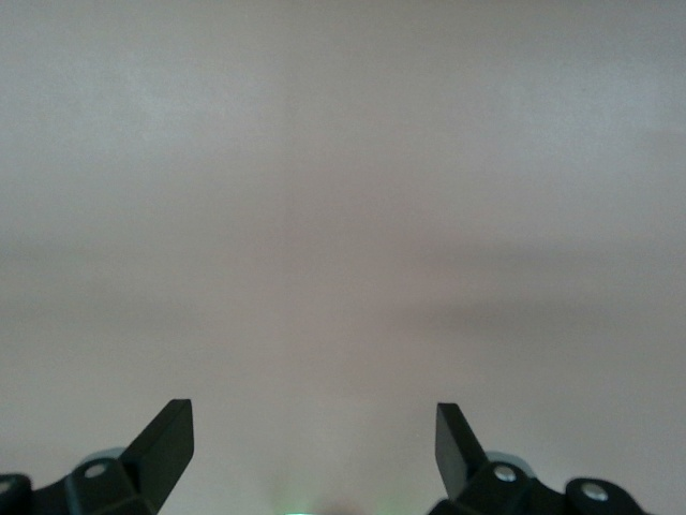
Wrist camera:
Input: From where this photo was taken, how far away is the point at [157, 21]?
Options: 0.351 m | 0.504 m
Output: 0.504 m
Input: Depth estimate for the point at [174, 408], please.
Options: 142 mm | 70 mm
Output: 142 mm
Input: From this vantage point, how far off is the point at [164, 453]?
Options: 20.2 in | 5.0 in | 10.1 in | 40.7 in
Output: 5.0 in
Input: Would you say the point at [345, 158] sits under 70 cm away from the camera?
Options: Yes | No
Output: Yes
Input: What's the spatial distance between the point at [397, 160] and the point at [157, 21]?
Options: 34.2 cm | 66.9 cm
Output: 34.2 cm
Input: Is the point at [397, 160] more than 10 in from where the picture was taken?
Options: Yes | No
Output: Yes
